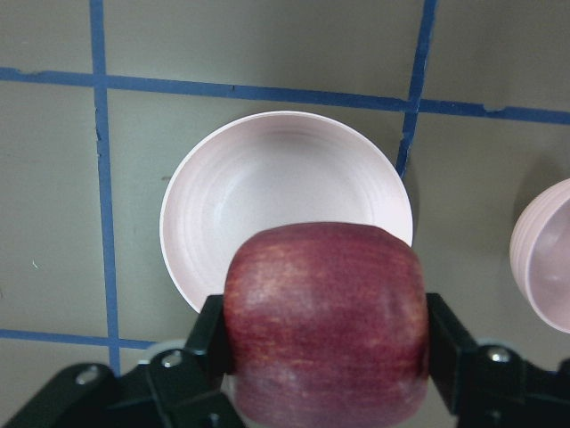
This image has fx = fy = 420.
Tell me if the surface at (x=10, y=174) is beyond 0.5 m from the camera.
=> no
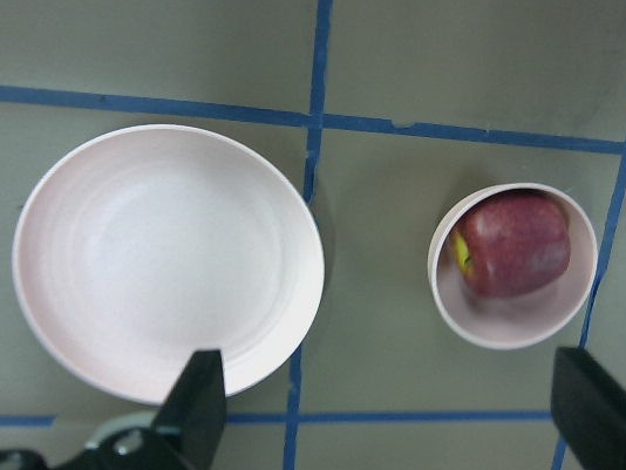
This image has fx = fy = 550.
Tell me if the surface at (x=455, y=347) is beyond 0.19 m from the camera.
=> yes
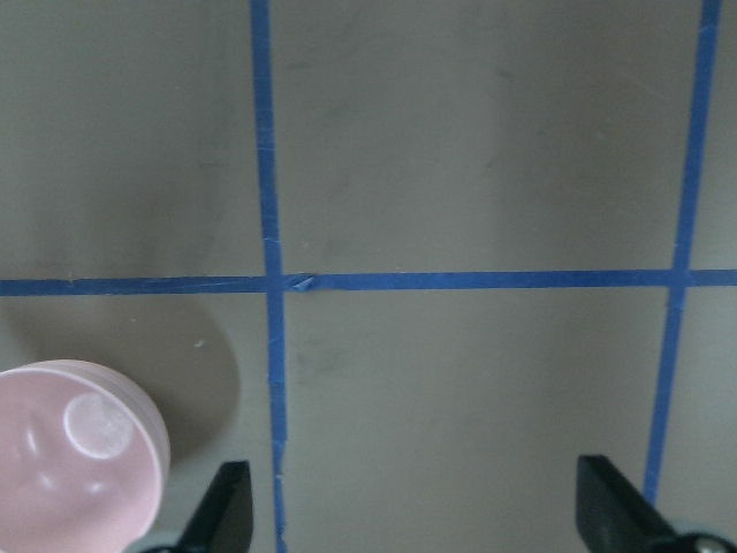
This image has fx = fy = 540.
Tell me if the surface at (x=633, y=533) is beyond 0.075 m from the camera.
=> yes
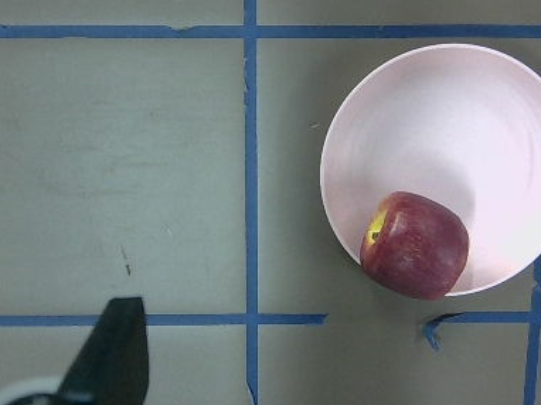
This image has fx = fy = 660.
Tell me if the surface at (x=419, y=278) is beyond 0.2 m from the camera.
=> yes
